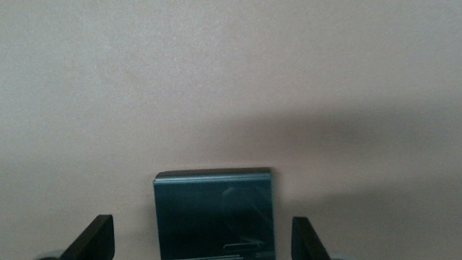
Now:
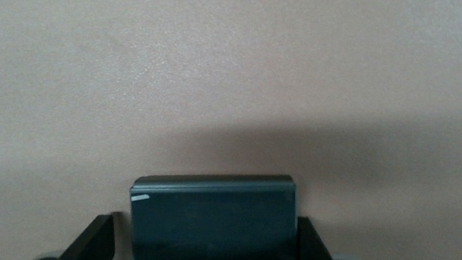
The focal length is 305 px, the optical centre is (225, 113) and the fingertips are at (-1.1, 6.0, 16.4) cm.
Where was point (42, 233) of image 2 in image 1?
[85, 218]
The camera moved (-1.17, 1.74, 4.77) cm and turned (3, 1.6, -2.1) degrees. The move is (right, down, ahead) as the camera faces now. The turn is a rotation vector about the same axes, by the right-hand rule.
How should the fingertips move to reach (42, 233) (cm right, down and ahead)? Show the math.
Match in image 1: (85, 218)
Lens distortion: small
Without the rotation = (85, 218) rotated by (-3, -1.6, 2.1) degrees = (67, 232)
Parallax in x = 67 − 42 = 25 px
Pixels from centre = 67 − 225 = -158 px
Depth = (focal length × move right − pixels from centre × move ahead) ÷ parallax = (305 × (-1.17) − (-158) × 4.77) ÷ 25 = (-356.85 − (-753.66)) ÷ 25 = 396.81 ÷ 25 = 15.9 cm
Right of the camera ≈ -9.7 cm
Down from the camera ≈ 6.3 cm
Offset = (right, down, depth) − fingertips = (-9.7, 6.3, 15.9) − (-1.1, 6.0, 16.4) = (-8.6, 0.3, -0.5) cm
Would the fingertips close on that exact spot? no
